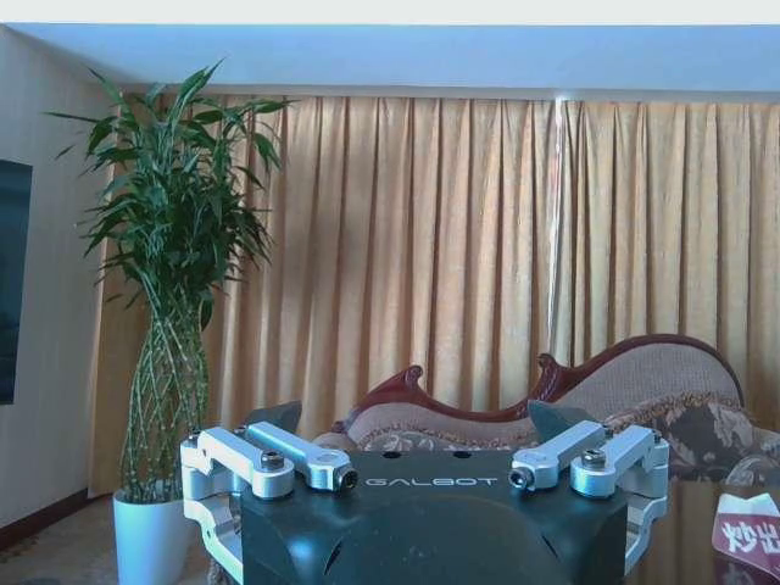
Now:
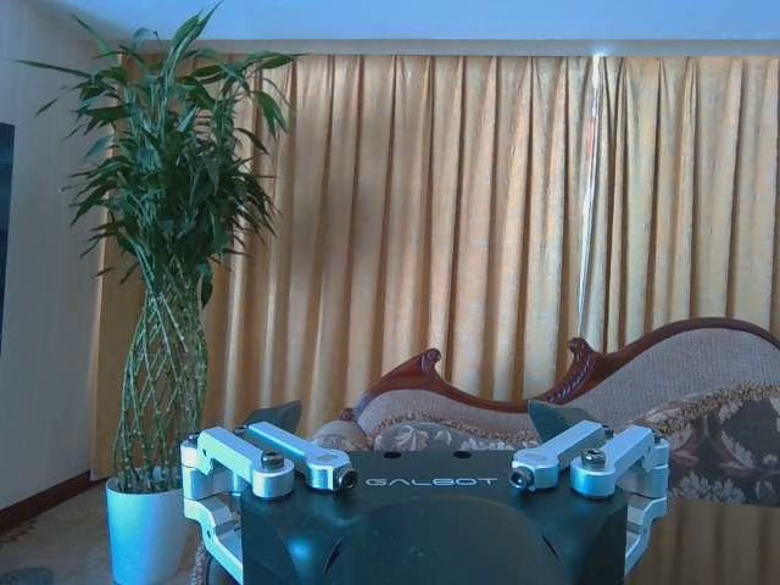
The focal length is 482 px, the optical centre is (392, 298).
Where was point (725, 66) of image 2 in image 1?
[671, 110]
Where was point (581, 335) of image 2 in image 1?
[550, 351]
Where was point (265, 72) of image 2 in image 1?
[260, 116]
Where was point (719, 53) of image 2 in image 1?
[664, 99]
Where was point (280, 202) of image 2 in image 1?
[273, 233]
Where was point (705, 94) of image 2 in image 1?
[654, 134]
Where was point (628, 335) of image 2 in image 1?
[592, 350]
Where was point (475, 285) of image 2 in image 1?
[454, 307]
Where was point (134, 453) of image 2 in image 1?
[140, 467]
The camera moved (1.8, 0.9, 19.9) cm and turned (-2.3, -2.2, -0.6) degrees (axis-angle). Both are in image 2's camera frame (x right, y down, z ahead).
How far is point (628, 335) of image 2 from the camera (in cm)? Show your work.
Same point in image 1: (592, 350)
Lens distortion: small
Without the rotation = (592, 350) rotated by (2.3, 2.2, 0.6) degrees = (613, 333)
Parallax in x = 613 - 628 = -15 px
Pixels from centre = 613 - 392 = 221 px
Depth = (focal length * move right - pixels from centre * move ahead) / parallax = (482 * 1.8 - 221 * 19.9) / (-15) = (867.6 - 4397.9) / (-15) = -3530.3 / (-15) = 235.4 cm
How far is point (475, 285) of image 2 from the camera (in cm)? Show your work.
Same point in image 1: (454, 307)
Lens distortion: small
Without the rotation = (454, 307) rotated by (2.3, 2.2, 0.6) degrees = (473, 288)
Parallax in y = 288 - 285 = 3 px, too small to triangulate
Estimated depth ≈ 240.5 cm
